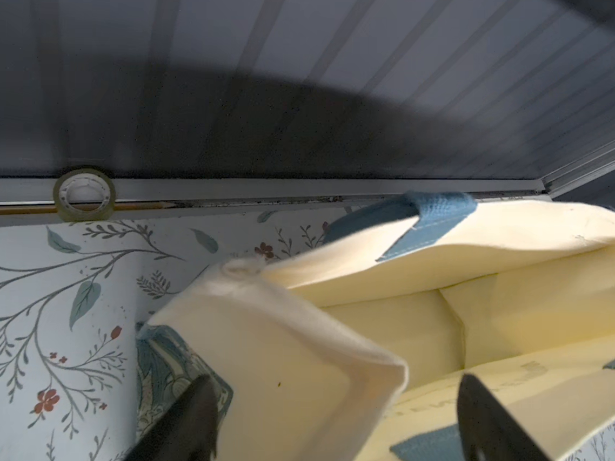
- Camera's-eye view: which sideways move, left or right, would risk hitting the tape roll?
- Left
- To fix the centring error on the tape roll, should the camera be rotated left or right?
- Left
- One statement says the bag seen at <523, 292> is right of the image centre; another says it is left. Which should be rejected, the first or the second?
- The second
